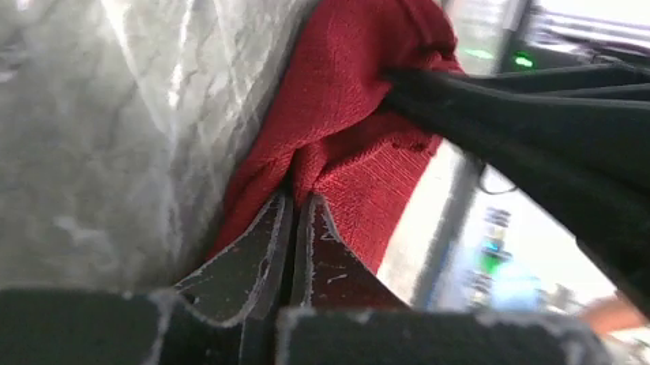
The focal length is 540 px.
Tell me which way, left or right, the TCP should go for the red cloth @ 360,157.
Horizontally, the red cloth @ 360,157 is offset from the gripper to the right.

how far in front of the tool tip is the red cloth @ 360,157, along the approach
Looking down the gripper's axis, the fingertips are behind the red cloth @ 360,157 by 1.5 cm.

